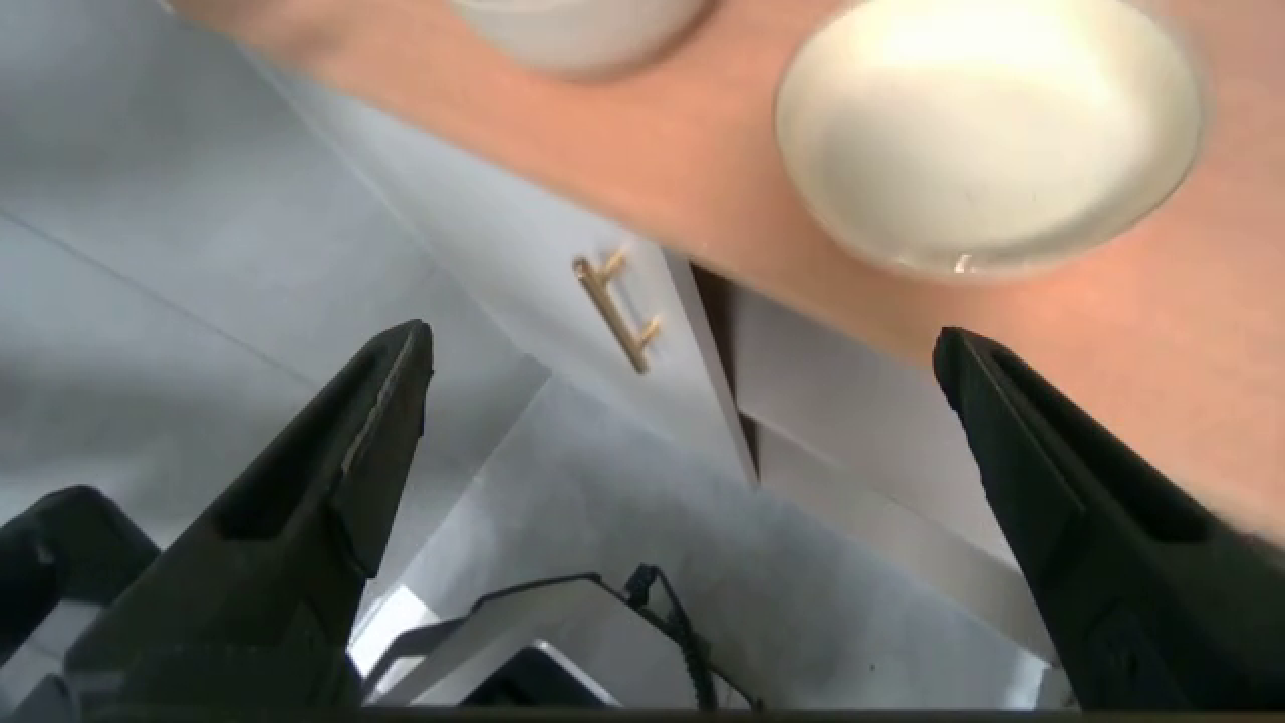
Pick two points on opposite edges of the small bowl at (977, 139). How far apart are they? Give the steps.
Actual size: about 14.0 cm
Edges: (778, 139), (1199, 139)
Size in pixels = 1199 - 778 = 421 px
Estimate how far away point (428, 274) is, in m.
0.821
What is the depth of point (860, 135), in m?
0.252
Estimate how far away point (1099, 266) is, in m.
0.213
